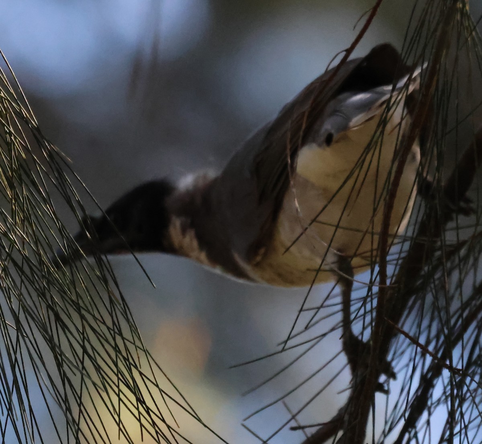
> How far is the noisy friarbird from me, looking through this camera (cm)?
Close to 36 centimeters.
